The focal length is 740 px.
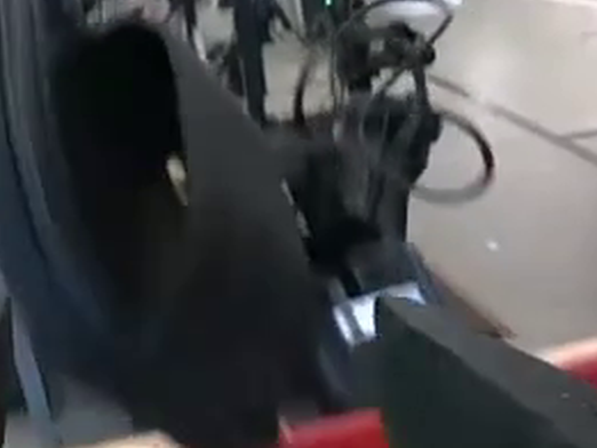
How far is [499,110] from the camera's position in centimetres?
425.6

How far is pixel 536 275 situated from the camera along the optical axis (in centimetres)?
280.2

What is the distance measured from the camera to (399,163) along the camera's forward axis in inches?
18.69

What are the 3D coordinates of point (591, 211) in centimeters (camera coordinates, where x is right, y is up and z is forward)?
(111.4, 5.4, 319.5)

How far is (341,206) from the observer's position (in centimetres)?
45.3

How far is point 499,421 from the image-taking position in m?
0.083

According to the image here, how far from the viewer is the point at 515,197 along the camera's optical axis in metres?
3.352

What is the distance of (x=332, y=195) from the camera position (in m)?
0.454

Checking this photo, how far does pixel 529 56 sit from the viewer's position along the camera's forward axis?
500.4 cm

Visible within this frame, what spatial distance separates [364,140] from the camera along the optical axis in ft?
1.556

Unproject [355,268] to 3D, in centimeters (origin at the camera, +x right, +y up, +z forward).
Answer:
(3.0, -2.5, 44.2)
